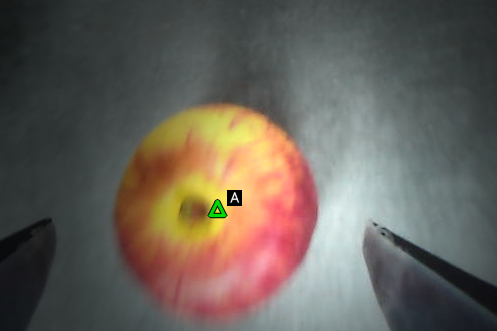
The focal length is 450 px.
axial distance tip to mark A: 0.010 metres.
